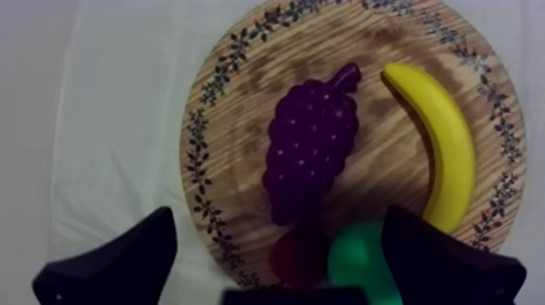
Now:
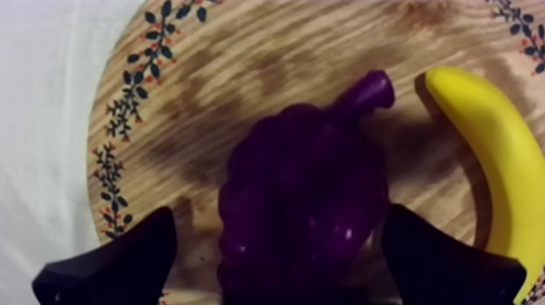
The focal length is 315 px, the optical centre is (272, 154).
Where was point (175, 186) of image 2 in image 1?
[240, 135]
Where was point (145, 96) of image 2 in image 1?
[228, 81]
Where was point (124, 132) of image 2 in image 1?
[212, 101]
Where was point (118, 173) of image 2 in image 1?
[204, 126]
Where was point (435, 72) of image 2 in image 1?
[387, 66]
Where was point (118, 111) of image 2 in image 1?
[209, 88]
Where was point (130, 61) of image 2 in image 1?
[220, 60]
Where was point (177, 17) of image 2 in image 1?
[249, 38]
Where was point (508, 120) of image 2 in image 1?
[428, 86]
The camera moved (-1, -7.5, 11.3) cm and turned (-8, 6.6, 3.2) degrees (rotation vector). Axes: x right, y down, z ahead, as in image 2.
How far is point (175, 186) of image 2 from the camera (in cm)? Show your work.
Same point in image 1: (240, 135)
Lens distortion: small
Corrected for the turn = (240, 135) rotated by (8, -6.6, -3.2) degrees = (199, 92)
Disparity in y = 92 - 186 = -94 px
Pixels from centre = 92 - 154 = -62 px
Depth = (focal length * move down - pixels from centre * move ahead) / disparity = (315 * (-7.5) - (-62) * 11.3) / (-94) = (-2362.5 - (-700.6)) / (-94) = -1661.9 / (-94) = 17.7 cm
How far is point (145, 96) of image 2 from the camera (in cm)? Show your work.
Same point in image 1: (228, 81)
Lens distortion: too large to triangulate
Estimated depth: about 15.9 cm
